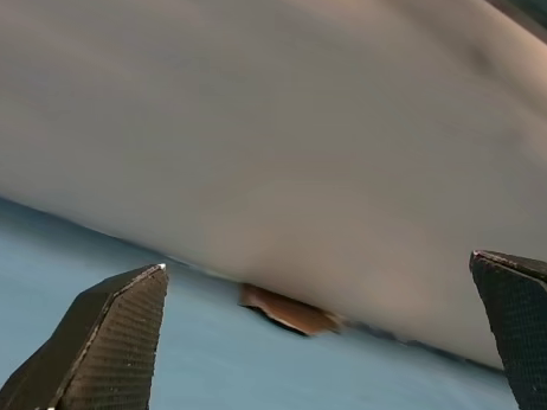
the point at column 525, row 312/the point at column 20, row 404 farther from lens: the point at column 525, row 312
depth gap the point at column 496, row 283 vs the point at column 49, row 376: 3.2 centimetres
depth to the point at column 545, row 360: 7.7 centimetres
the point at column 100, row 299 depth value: 7.8 centimetres
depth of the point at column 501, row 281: 9.4 centimetres
